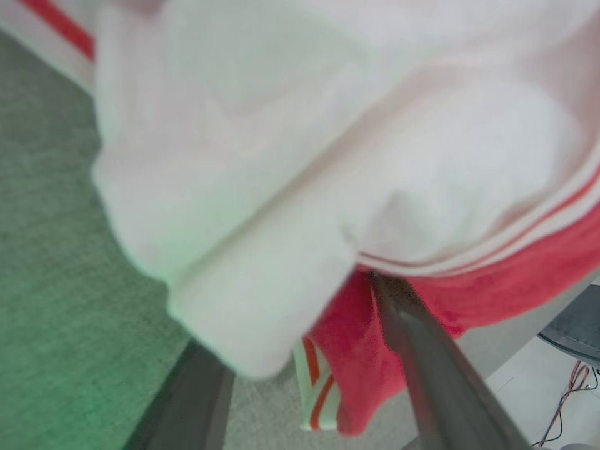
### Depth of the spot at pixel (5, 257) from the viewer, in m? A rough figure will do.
0.07m

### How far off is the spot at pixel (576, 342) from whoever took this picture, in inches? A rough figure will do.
23in

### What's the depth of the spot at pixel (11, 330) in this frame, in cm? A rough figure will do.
7cm

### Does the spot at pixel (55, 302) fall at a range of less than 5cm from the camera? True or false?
false

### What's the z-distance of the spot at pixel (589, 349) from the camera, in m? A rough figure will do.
0.58m

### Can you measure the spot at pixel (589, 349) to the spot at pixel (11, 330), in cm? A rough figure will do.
86cm

